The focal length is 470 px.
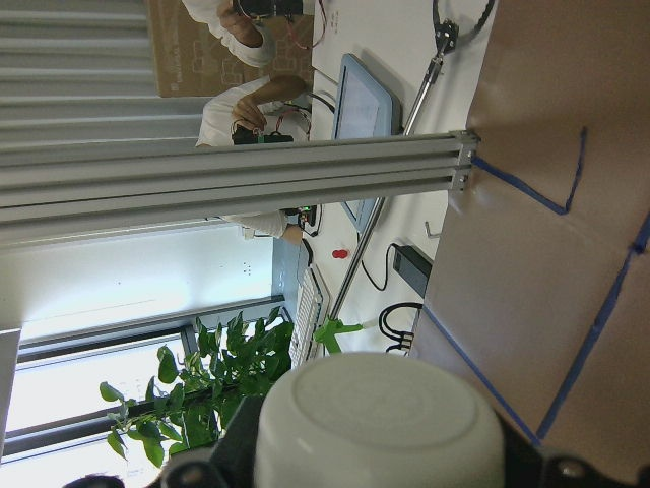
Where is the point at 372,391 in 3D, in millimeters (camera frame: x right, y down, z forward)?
(11, 37, 119)

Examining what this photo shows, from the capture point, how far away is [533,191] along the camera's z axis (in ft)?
1.573

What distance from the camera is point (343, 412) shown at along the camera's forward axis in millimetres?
111

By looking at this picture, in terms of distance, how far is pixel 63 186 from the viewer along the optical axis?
39.4cm

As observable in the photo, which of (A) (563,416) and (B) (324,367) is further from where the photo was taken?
(A) (563,416)

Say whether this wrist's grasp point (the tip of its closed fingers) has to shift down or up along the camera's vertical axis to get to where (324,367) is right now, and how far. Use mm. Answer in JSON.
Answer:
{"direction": "up", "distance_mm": 24}

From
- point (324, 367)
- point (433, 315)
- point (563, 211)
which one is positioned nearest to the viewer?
point (324, 367)

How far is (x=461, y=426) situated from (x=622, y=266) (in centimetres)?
37.1

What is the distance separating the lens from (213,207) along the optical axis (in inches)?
17.82

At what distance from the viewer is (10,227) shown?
0.394 m

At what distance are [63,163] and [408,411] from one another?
383 mm

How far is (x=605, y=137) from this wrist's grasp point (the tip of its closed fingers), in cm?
36.2

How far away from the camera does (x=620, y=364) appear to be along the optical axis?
0.418 metres

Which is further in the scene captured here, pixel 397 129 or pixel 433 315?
pixel 397 129

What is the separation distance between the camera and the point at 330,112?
3.545ft

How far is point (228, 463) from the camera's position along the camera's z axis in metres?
0.114

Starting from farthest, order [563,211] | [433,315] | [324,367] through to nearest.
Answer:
[433,315]
[563,211]
[324,367]

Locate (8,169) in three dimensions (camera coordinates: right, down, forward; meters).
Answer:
(-0.256, -0.060, 0.377)

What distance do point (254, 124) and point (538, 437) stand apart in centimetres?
104.2

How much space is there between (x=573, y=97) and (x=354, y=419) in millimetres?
420

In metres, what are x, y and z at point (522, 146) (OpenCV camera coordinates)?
(0.201, -0.100, 0.487)

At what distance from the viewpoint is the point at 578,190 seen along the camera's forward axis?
1.423 ft

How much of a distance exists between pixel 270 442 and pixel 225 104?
4.988 feet

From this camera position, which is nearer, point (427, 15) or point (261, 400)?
point (261, 400)

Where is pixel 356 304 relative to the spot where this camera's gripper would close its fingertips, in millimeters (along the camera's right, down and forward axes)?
(57, 83, 938)

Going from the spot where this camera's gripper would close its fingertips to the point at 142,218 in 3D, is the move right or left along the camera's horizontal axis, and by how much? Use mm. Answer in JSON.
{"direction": "left", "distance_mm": 180}

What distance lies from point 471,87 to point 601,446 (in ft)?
1.505
